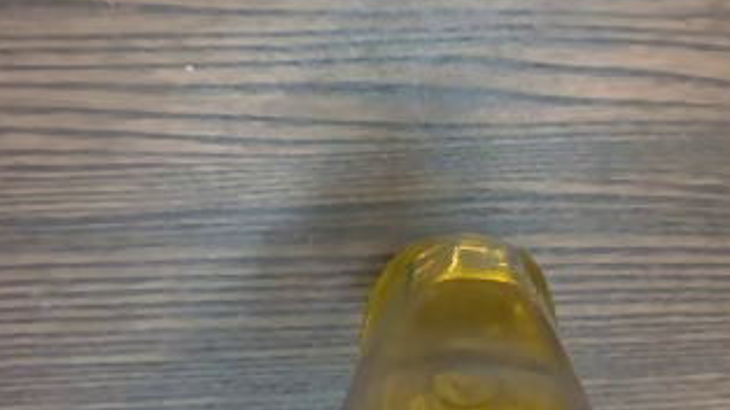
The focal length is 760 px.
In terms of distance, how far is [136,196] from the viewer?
223mm

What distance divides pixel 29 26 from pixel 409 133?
108mm

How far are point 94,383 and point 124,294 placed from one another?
0.03m

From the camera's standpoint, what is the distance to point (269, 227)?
224mm

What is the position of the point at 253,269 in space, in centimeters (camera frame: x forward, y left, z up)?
(22.5, 3.1, -1.8)

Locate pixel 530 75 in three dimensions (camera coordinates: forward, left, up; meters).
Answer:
(0.220, -0.049, 0.038)

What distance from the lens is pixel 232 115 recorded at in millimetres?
221

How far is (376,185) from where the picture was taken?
223 mm

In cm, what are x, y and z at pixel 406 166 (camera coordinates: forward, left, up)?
(22.3, -1.3, 1.1)

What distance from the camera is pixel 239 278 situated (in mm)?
225

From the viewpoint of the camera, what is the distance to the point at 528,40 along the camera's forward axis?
0.22 meters

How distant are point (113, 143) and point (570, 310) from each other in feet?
0.46

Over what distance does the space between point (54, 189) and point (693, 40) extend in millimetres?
191

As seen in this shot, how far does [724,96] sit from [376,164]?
0.356 feet

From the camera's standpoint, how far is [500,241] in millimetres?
220

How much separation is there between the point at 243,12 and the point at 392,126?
0.172 feet

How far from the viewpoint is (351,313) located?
0.23 metres

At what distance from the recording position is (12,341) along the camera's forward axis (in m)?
0.23
